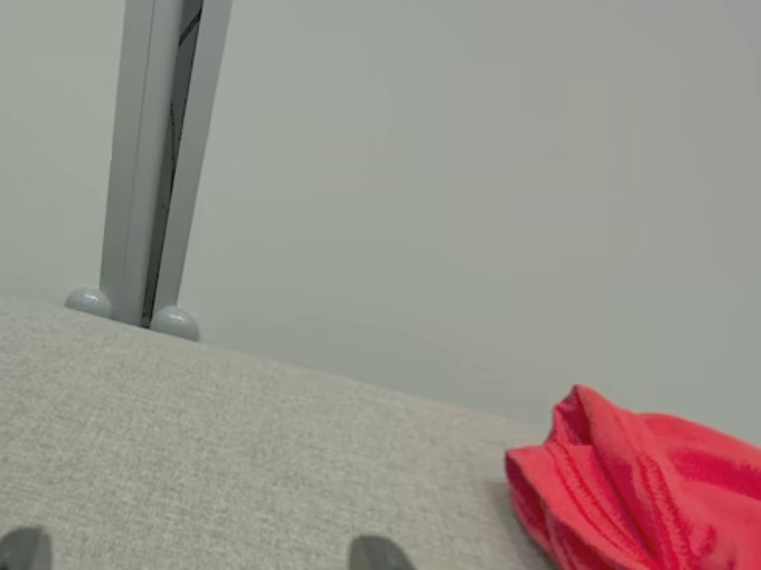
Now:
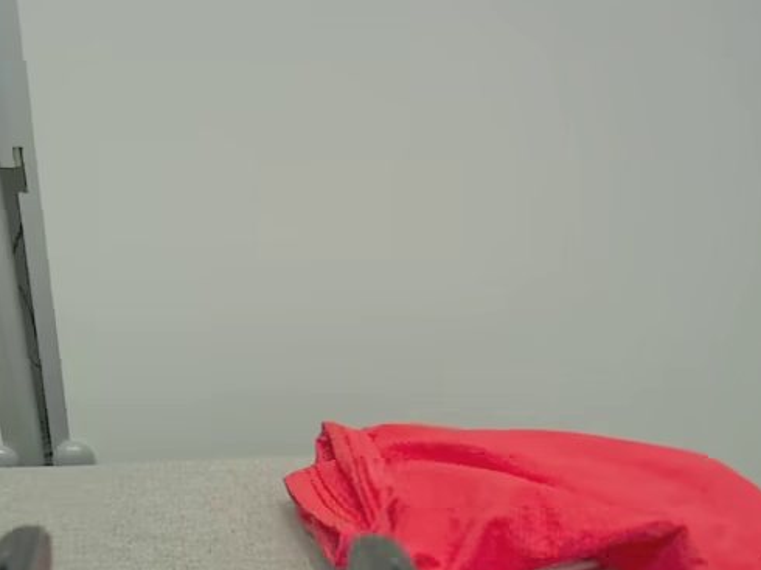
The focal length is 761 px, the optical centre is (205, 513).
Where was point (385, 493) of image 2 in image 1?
[701, 533]
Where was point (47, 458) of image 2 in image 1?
[145, 321]
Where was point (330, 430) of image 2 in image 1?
[585, 399]
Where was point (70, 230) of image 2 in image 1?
[259, 39]
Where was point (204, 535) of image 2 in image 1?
[381, 502]
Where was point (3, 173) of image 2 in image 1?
out of view
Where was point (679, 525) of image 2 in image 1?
out of view
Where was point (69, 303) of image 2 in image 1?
[228, 136]
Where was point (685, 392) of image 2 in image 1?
out of view
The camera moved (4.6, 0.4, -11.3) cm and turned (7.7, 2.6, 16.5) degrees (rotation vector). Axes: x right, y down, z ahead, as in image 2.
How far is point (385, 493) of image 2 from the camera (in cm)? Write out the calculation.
Same point in image 1: (701, 533)
Lens distortion: too large to triangulate
Depth by eye ≈ 31.5 cm
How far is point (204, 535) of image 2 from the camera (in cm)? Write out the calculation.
Same point in image 1: (381, 502)
Lens distortion: small
With the camera's turn undone = (381, 502) rotated by (-7.7, -2.6, -16.5) degrees = (350, 558)
Shift in x = 350 − 204 = 146 px
Pixels from centre = 350 − 205 = 145 px
Depth = (focal length × move right − pixels from centre × move ahead) / shift = (761 × 4.6 − 145 × (-11.3)) / 146 = (3500.6 − (-1638.5)) / 146 = 5139.1 / 146 = 35.2 cm
